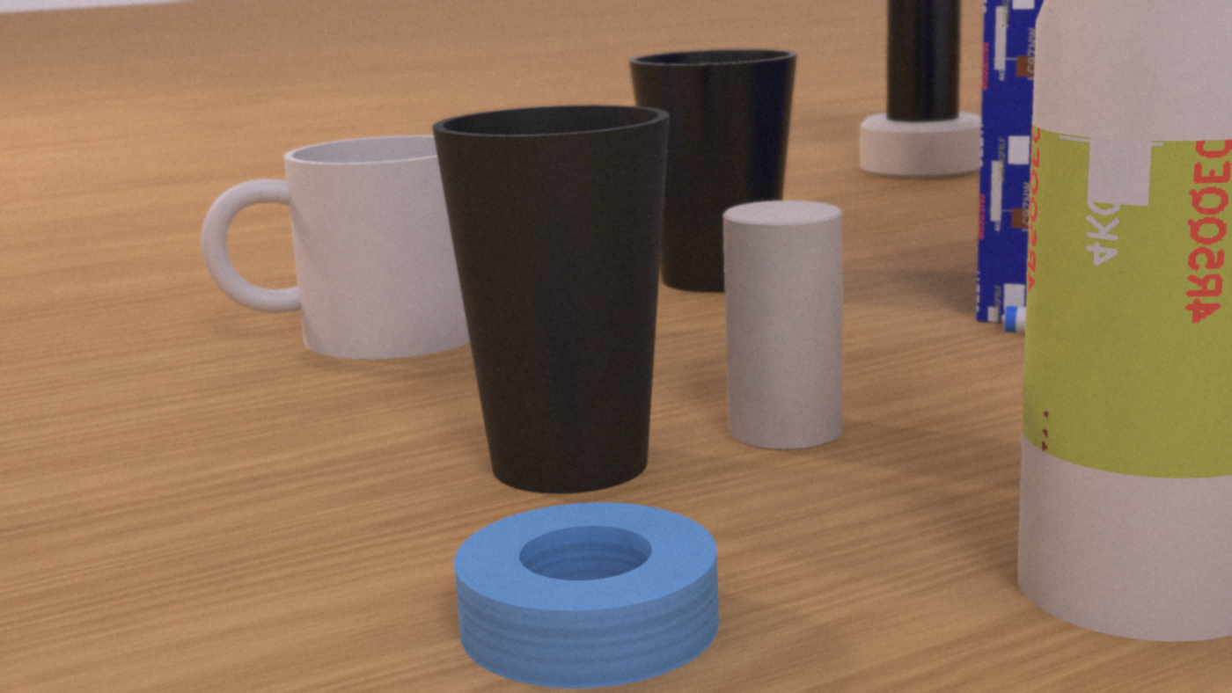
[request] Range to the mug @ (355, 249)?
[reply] 581 mm
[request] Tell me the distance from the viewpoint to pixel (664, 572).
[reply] 340 mm
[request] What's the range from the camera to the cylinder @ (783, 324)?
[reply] 458 mm
